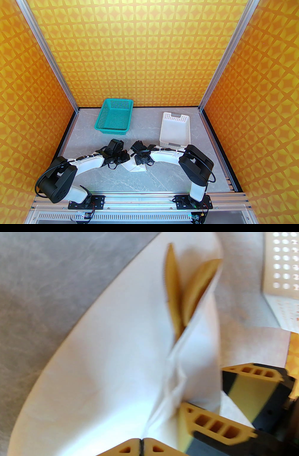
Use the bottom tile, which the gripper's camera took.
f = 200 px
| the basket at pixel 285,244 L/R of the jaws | right |
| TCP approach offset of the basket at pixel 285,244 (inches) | 6.3 |
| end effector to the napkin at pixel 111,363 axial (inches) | 1.1 |
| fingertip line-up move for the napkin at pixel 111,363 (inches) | 0.2 to the left, then 1.0 up |
